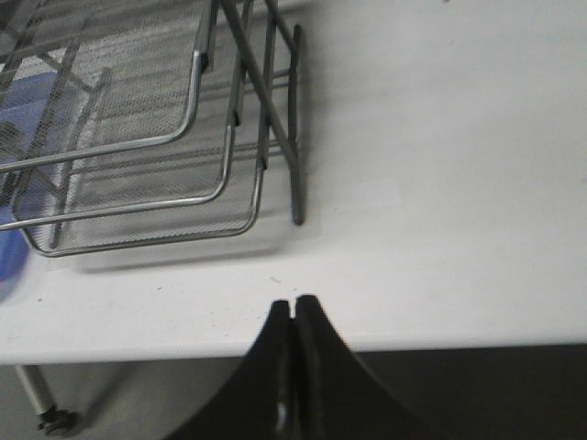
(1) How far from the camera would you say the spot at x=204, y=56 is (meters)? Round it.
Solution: 0.29 meters
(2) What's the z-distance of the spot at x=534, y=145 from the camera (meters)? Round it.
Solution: 0.39 meters
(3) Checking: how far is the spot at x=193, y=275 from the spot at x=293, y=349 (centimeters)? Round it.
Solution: 36 centimeters
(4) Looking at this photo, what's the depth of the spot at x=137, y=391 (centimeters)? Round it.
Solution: 110 centimeters
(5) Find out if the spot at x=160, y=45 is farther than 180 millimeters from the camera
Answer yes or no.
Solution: yes
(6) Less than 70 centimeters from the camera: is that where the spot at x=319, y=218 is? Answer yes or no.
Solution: yes
